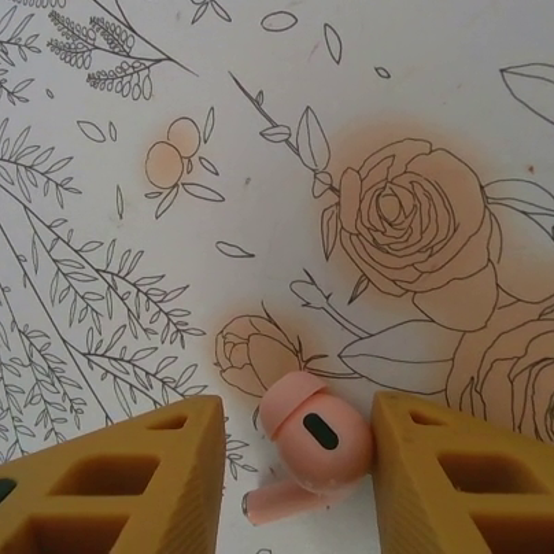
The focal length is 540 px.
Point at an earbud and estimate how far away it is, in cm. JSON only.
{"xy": [322, 436], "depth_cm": 8.9}
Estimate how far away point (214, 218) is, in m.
0.109
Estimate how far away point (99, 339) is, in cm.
12.2
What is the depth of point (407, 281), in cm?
9.4
